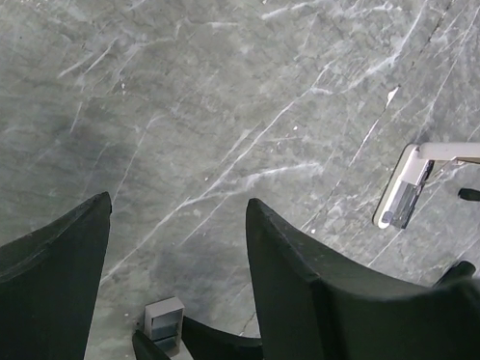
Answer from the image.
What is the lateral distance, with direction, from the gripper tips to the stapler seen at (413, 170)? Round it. right 26 centimetres
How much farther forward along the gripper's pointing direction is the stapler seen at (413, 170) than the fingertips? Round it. about 18 centimetres
